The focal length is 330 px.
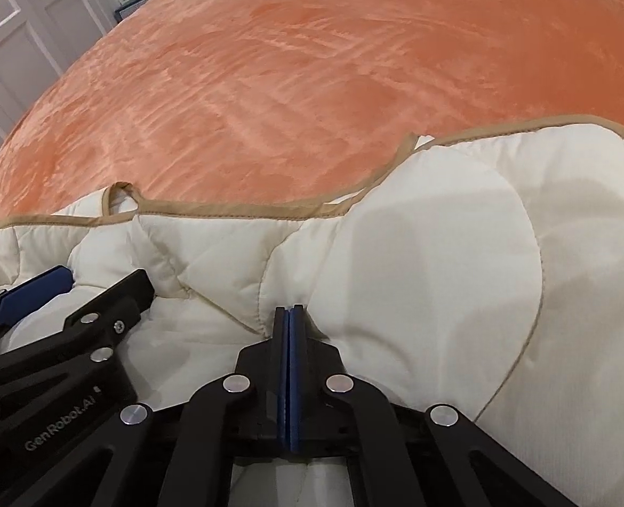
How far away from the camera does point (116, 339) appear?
11.0 cm

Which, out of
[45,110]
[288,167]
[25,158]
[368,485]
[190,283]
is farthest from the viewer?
[45,110]

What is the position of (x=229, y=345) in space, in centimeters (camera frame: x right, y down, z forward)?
(-3.1, 3.5, 12.0)

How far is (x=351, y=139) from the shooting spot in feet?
0.557

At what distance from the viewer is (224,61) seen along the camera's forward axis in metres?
0.262

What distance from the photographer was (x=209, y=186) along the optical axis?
0.581 feet

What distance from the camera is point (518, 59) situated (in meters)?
0.178

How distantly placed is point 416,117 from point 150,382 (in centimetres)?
18.2

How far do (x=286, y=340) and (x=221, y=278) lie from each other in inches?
1.68

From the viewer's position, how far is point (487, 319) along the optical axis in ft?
0.274

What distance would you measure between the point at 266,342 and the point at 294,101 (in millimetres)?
161

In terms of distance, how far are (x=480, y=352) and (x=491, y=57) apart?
0.704 feet

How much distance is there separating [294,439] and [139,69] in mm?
425

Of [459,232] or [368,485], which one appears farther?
[459,232]

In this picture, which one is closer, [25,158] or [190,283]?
[190,283]

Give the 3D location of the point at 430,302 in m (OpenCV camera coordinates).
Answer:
(0.035, 0.015, 0.092)

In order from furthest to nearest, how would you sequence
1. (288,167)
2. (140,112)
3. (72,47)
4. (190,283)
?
(72,47)
(140,112)
(288,167)
(190,283)

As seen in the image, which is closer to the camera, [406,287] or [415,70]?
[406,287]

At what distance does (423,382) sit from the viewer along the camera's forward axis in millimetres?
86

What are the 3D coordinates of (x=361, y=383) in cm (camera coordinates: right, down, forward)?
(1.3, 3.4, 8.0)

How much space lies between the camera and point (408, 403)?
8.6 cm

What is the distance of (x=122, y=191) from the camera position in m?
0.186

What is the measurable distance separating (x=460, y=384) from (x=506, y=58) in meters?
0.230
